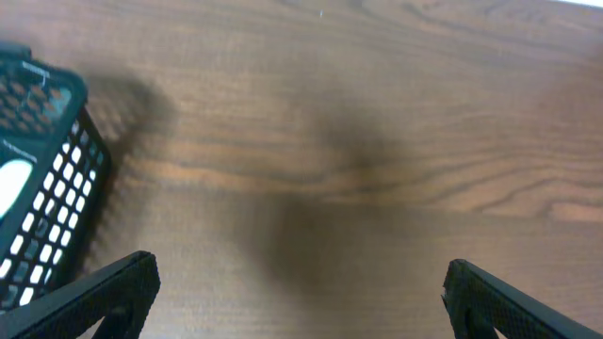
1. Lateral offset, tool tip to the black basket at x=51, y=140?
Left by 0.140m.
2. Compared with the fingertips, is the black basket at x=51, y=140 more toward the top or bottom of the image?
Top.
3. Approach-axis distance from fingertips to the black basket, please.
0.089m.
